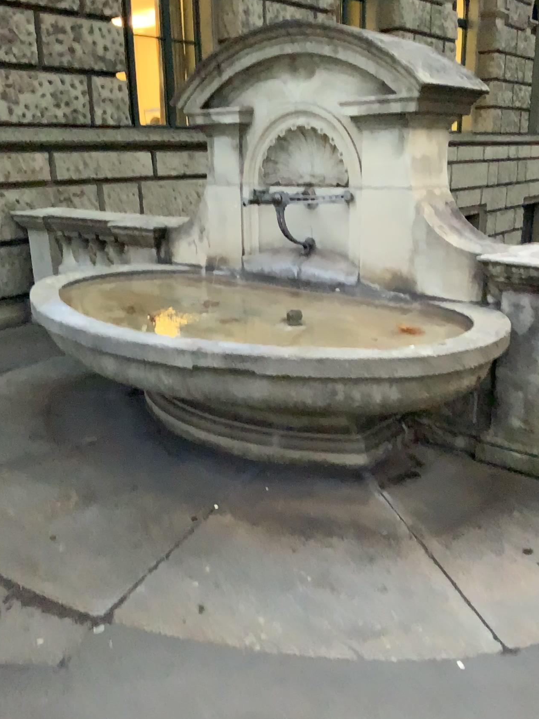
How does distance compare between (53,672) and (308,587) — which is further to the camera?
(308,587)

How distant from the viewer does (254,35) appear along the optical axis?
3.78 metres

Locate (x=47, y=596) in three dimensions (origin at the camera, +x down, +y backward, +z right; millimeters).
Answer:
(874, -2514, -819)

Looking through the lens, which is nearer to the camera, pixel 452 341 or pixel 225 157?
pixel 452 341

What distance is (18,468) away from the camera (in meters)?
3.54

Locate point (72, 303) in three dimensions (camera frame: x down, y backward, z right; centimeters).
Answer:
(-37, -441, -128)

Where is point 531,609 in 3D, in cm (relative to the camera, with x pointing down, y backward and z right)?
(88, -238, 93)

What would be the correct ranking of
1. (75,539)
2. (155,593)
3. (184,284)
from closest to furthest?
(155,593), (75,539), (184,284)

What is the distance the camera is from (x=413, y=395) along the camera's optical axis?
2.75 m

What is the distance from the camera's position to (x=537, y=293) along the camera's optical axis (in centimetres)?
314

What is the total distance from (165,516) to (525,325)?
1.90 meters

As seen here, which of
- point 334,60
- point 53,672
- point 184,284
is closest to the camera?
point 53,672

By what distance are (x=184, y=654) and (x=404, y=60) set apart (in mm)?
2823

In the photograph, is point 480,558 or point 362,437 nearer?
point 480,558

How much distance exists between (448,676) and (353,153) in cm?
264

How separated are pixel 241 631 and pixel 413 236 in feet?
7.18

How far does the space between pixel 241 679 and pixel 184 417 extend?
5.78ft

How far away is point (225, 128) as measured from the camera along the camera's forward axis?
4.22 metres

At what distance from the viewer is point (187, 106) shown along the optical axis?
13.8 ft

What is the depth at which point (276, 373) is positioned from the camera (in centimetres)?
272

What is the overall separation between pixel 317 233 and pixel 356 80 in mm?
901

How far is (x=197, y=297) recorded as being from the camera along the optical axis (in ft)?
15.4

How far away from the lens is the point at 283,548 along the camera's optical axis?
9.10 ft
